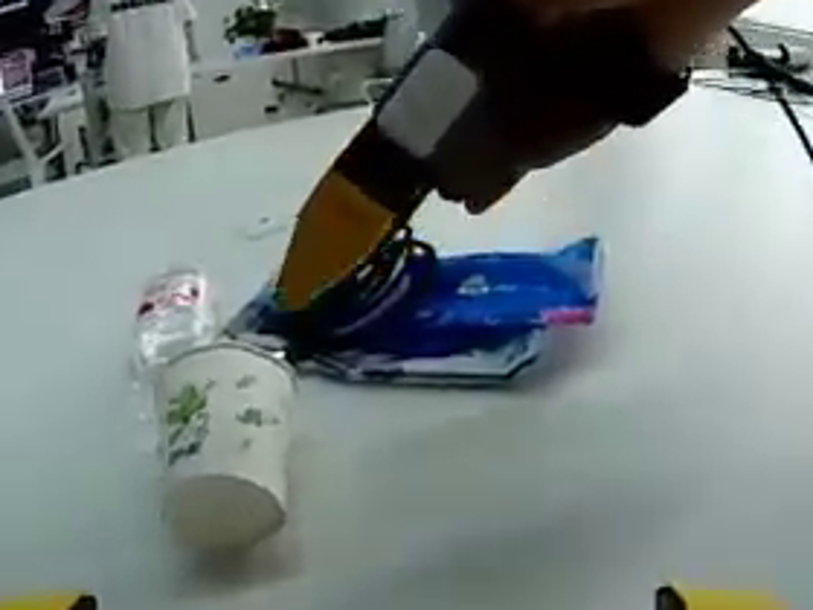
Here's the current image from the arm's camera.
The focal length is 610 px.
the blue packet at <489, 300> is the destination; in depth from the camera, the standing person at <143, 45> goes closer
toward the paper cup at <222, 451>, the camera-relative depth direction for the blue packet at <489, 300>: closer
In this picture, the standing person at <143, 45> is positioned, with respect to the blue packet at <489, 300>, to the left.
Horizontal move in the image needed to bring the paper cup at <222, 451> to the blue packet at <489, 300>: right.
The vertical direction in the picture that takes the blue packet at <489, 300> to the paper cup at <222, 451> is down.
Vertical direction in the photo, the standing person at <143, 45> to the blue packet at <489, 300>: down.
